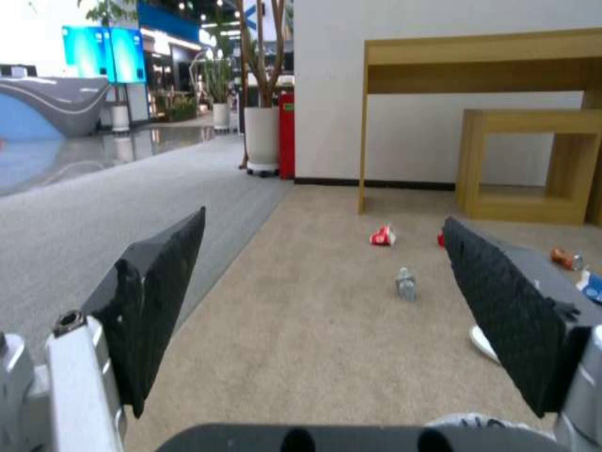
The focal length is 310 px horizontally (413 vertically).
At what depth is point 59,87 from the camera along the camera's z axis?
549.3 cm

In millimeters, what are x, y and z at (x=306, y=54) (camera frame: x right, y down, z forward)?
(25, -969, 2254)

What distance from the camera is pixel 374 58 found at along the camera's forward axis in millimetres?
1641

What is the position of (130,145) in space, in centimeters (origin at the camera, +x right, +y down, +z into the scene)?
(-272.4, -98.2, 474.6)

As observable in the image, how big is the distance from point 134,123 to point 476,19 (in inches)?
285.36

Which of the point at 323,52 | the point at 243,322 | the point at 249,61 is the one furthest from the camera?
the point at 249,61

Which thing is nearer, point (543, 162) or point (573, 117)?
point (573, 117)

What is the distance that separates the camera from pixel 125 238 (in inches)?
61.55

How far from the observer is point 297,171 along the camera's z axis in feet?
8.003

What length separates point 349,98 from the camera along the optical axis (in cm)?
226.4

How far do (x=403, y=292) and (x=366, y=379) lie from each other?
1.239ft

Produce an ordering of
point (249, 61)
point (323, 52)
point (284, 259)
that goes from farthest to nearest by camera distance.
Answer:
point (249, 61) → point (323, 52) → point (284, 259)

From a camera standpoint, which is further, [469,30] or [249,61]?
[249,61]

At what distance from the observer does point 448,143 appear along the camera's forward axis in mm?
2214

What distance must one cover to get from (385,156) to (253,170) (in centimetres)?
112.0

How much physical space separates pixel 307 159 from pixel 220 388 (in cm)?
181.9

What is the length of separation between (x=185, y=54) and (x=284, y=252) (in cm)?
748.9

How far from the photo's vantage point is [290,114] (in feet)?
8.166

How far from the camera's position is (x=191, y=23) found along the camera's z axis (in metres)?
7.533

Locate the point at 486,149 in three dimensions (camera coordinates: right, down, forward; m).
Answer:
(1.308, -0.422, 2.166)

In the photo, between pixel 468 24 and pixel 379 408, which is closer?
pixel 379 408

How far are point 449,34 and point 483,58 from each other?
1.997 ft

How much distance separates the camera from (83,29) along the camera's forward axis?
6.103 metres
